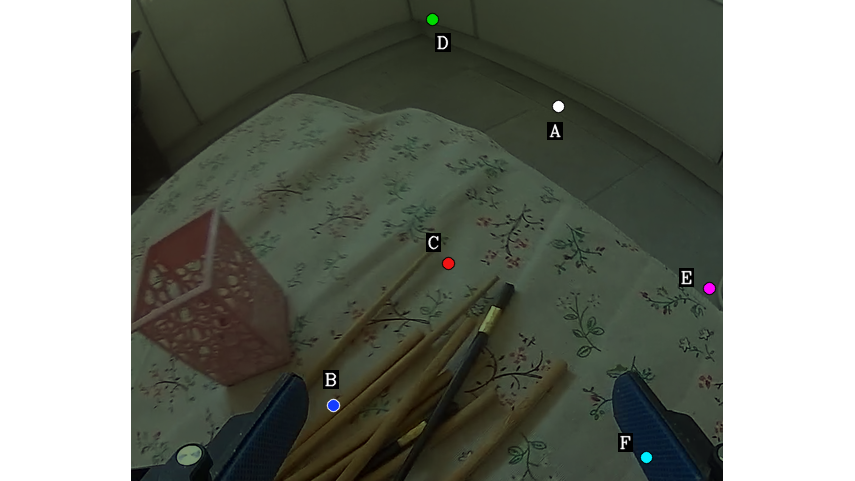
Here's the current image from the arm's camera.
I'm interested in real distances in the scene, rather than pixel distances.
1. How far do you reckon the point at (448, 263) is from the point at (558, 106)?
Roughly 714 mm in a straight line.
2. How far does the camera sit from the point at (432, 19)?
1095 mm, roughly.
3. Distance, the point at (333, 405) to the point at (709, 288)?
Looks like 568 mm.
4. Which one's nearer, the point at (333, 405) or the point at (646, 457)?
The nearer one is the point at (646, 457).
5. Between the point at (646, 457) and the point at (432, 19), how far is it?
1295 mm
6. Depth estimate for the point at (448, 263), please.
The depth is 273 mm.
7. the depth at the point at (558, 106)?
Approximately 825 mm.
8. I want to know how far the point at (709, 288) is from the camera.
That's 469 mm.
